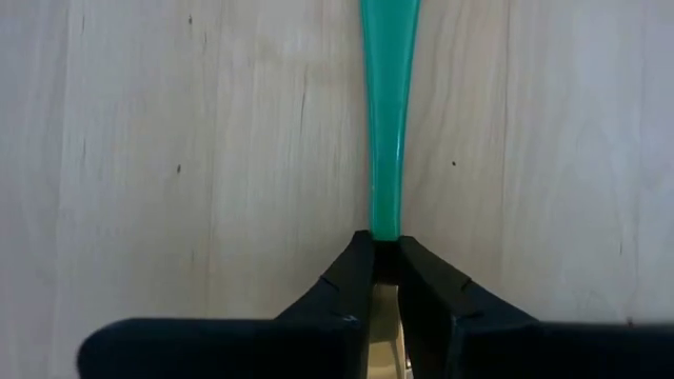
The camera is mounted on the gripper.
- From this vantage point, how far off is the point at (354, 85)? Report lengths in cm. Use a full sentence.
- The point at (354, 85) sits 8.7 centimetres from the camera.
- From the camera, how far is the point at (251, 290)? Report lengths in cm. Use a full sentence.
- The camera is separated from the point at (251, 290) by 8.6 centimetres.
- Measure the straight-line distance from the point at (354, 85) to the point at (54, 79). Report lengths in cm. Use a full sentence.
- A string stretched from the point at (354, 85) to the point at (54, 79) would measure 7.5 centimetres.
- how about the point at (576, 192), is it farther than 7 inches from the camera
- No
